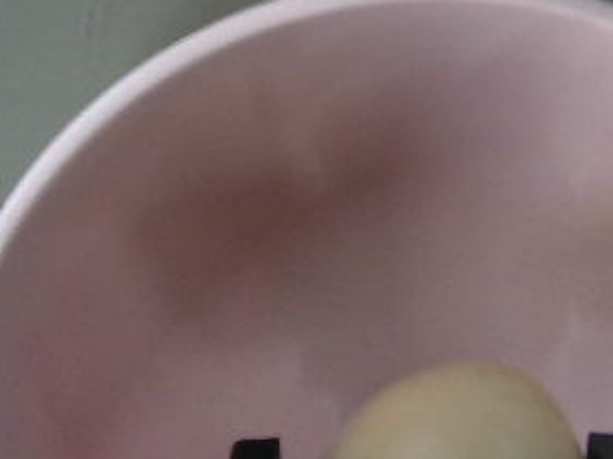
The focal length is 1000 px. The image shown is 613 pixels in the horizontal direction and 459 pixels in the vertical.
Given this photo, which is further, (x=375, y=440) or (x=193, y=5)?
(x=193, y=5)

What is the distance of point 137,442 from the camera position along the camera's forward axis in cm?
17.9

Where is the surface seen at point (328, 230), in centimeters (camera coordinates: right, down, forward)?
(0.4, 0.0, 18.1)

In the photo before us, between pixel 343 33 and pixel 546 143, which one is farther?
pixel 546 143

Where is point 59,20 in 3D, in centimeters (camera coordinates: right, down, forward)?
(-4.4, -3.7, 17.7)

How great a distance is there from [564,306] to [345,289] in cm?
4.0

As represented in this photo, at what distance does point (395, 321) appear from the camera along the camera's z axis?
0.186 metres

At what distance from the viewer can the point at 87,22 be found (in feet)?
0.580

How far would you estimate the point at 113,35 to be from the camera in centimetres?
17.7

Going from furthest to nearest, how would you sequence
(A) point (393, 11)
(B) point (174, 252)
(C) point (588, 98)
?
(B) point (174, 252)
(C) point (588, 98)
(A) point (393, 11)

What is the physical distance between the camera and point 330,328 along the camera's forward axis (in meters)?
0.186

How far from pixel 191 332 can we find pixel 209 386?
1.1 centimetres

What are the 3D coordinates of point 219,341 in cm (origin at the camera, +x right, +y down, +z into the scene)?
(-1.5, 2.0, 18.3)

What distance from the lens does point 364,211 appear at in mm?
179

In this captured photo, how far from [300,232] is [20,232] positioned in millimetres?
60

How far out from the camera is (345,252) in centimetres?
18.2

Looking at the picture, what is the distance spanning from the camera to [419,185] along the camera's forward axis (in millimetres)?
177

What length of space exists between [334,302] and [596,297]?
4.8 centimetres

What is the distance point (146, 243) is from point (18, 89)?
1.58 inches

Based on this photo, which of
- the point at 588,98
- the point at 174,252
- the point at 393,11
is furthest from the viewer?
the point at 174,252

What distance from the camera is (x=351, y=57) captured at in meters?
0.141

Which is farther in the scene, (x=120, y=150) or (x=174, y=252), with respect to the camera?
(x=174, y=252)

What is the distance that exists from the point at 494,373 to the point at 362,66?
0.161 ft
